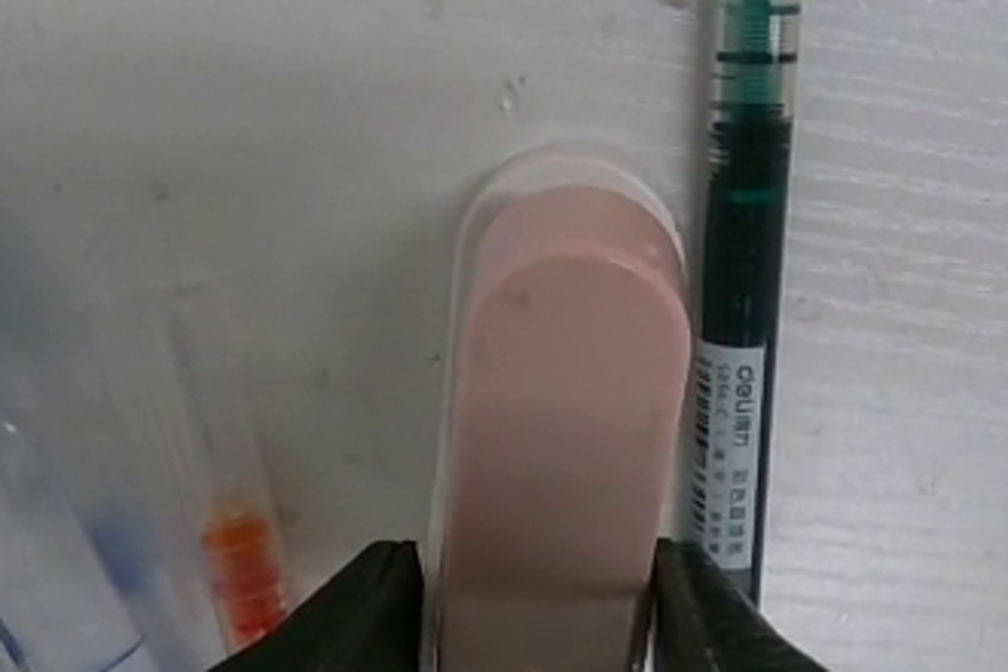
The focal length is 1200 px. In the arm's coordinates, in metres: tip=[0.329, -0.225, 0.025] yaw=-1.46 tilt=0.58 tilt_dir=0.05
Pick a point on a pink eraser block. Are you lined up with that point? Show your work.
Pink eraser block: pixel (551, 462)
Spot straight below the gripper: (536, 562)
Gap right in the picture: about 0.002 m
Gap up in the picture: about 0.025 m
Picture right, in the arm's axes = (cos(yaw), sin(yaw)) = (cos(-1.46), sin(-1.46)) = (0.111, -0.994)
Picture up, in the arm's axes = (-sin(yaw), cos(yaw)) = (0.994, 0.111)
Move = gap right * picture right + gap up * picture up = 0.002 * (0.111, -0.994) + 0.025 * (0.994, 0.111) = (0.025, 0.001) m
Goal = tip + move = (0.329, -0.225) + (0.025, 0.001) = (0.354, -0.224) m
Distance to move = sqrt(0.025^2 + 0.001^2) = 0.025 m
Lined up (within 0.02 m)? 0.025 >= 0.02, so no
